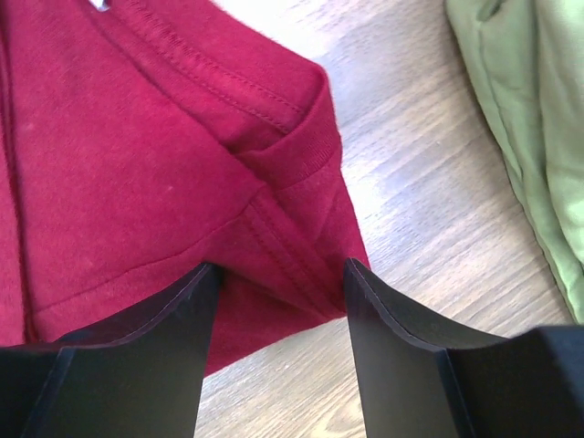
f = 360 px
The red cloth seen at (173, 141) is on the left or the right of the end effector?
left
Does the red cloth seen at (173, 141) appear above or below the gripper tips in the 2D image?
above
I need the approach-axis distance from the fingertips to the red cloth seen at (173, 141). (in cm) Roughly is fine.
approx. 3 cm
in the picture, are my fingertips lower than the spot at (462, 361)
no
